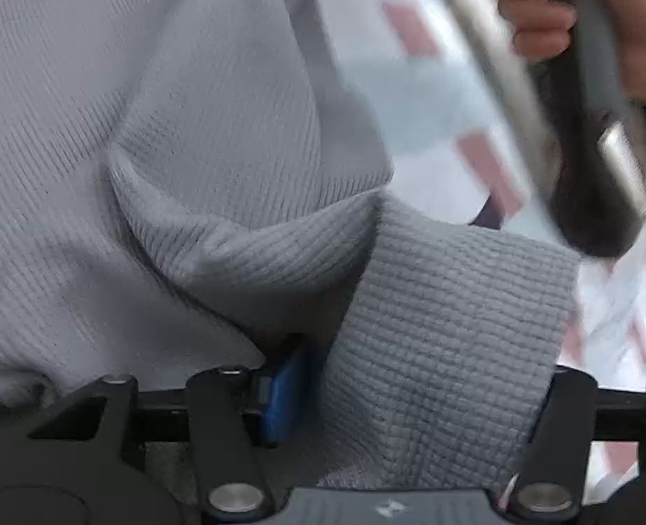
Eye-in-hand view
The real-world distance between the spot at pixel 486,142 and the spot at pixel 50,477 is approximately 41 cm.
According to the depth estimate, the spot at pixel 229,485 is 7 cm from the camera.
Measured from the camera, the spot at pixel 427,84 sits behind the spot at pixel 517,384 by 29 cm.
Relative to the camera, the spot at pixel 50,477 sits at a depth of 7 cm.
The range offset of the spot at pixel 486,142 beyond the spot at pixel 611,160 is 7 cm.
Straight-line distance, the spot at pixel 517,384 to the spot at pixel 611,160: 33 cm.
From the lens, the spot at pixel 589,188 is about 37 cm away.
